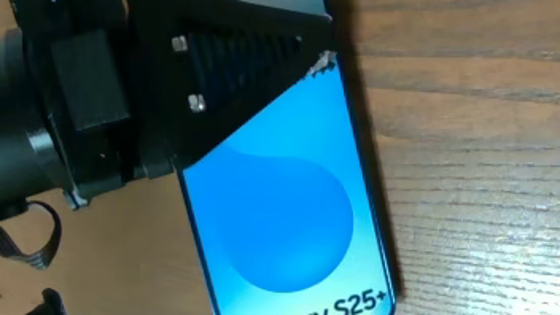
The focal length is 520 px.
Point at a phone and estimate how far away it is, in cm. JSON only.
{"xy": [277, 190], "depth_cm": 20.7}
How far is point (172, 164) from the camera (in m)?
0.174
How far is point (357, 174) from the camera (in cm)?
21.5
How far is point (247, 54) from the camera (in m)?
0.190
